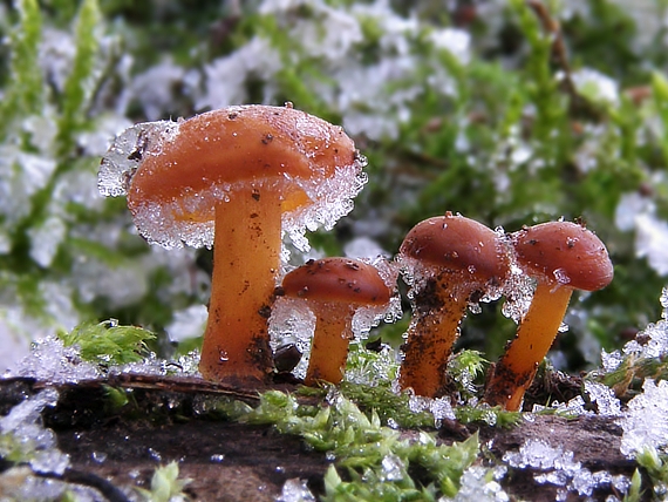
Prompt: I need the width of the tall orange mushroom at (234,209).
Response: Around 3.2 centimetres.

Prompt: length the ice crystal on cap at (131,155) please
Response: Around 1.3 centimetres.

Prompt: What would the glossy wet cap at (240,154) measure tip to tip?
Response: Around 2.7 centimetres.

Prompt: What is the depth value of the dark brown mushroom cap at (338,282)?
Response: Around 13.6 centimetres.

